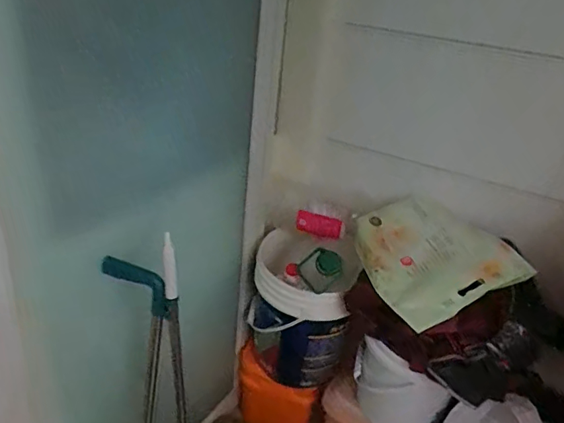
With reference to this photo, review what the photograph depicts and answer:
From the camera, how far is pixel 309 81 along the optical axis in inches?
47.66

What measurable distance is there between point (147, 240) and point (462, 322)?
67.8cm

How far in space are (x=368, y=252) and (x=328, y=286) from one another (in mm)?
119

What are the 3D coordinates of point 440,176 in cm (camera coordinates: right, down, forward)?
(44.0, -9.8, 137.6)

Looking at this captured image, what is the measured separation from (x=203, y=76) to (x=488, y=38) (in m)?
0.890

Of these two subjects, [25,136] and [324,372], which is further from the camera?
[324,372]

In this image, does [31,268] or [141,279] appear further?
[31,268]

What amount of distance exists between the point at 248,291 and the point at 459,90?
802 millimetres

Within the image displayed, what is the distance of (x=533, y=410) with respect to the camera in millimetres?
1064

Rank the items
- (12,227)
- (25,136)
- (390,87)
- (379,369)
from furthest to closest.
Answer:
(390,87) → (379,369) → (12,227) → (25,136)

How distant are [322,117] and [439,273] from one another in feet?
1.604

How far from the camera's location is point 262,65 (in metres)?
1.077

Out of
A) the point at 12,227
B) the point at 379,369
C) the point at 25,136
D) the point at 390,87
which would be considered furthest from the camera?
the point at 390,87

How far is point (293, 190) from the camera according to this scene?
1350 mm

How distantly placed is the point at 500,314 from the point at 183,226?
69.3 cm

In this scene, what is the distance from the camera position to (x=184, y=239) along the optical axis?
1.142 meters

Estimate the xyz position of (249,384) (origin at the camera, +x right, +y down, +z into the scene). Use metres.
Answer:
(-0.093, 0.497, 1.416)

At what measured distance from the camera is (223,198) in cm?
107.9

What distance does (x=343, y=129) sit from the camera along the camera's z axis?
129.6cm

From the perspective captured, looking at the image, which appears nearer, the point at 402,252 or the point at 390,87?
the point at 402,252

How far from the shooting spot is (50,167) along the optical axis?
32.59 inches

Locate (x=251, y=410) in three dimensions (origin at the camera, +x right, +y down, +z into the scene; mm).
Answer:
(-88, 579, 1437)

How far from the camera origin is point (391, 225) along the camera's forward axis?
3.934ft
